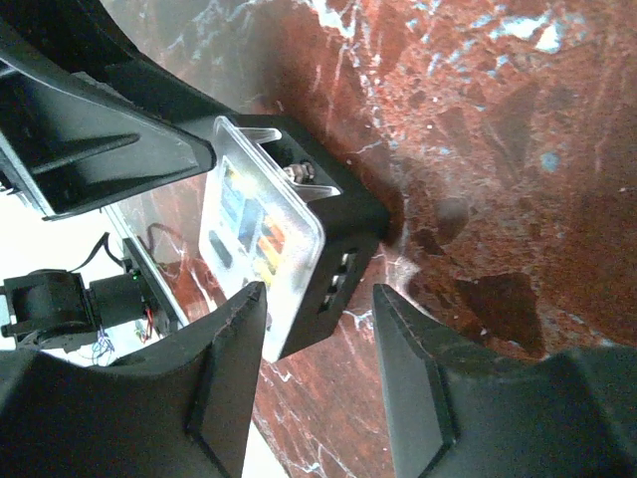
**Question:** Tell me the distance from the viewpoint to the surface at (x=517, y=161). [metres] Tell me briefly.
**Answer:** 0.108 m from the camera.

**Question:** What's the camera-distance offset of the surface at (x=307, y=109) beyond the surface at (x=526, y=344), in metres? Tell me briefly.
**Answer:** Roughly 0.061 m farther from the camera.

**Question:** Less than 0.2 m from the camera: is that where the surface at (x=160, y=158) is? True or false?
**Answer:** true

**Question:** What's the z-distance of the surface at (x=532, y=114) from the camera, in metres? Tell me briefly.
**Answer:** The surface at (x=532, y=114) sits about 0.103 m away.

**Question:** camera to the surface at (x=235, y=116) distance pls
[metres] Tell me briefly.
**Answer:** Roughly 0.170 m.

